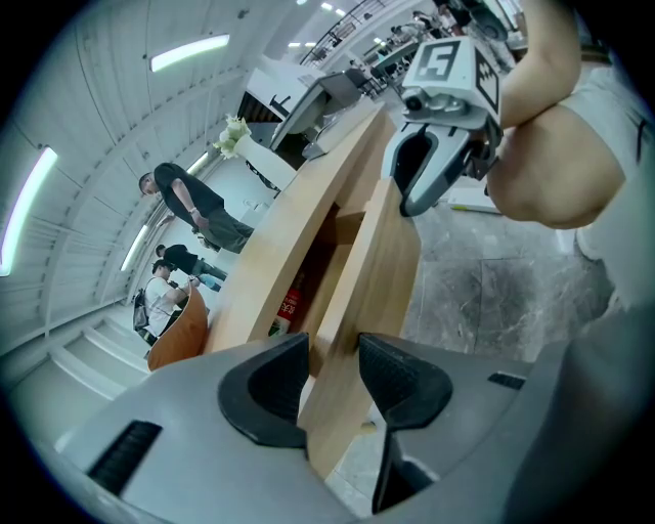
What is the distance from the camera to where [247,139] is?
40.7 cm

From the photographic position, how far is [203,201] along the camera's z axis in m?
0.969

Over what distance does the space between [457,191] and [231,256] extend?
1771 millimetres

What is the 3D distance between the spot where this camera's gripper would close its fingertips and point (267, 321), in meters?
0.066

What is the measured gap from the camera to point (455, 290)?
378 millimetres

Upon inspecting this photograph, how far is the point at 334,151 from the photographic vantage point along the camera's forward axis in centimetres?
27.0

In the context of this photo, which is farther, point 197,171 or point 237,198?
point 237,198

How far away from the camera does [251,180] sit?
14.583 ft

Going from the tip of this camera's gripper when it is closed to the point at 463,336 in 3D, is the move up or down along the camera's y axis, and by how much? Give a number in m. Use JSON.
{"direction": "down", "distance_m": 0.149}

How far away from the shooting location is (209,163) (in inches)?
135.69

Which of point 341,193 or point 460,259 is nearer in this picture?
point 341,193

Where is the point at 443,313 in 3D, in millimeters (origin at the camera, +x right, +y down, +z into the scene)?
(323, 156, 373)

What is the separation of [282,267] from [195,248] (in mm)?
4908

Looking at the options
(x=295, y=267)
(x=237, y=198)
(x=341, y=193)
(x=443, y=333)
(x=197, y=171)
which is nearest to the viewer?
(x=295, y=267)

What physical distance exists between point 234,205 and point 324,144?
200.61 inches

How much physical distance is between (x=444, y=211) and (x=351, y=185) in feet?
1.713

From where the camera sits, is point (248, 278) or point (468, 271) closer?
point (248, 278)

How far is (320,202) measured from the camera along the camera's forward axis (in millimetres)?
160

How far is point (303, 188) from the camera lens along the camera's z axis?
262mm

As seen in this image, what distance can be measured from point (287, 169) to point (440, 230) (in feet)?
2.010

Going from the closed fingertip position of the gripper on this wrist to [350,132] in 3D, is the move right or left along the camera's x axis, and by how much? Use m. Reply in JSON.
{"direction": "right", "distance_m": 0.035}

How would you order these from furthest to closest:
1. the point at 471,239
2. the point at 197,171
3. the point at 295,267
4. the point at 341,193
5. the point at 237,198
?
the point at 237,198
the point at 197,171
the point at 471,239
the point at 341,193
the point at 295,267

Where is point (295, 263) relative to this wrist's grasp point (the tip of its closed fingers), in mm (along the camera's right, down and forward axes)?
(-42, -50, 33)

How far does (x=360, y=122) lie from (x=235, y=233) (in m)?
1.232

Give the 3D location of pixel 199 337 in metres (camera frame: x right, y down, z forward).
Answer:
(-0.263, 0.155, 0.233)

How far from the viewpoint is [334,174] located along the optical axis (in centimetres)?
17.8

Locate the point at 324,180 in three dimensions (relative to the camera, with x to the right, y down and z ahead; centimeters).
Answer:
(-0.8, -10.5, 19.1)
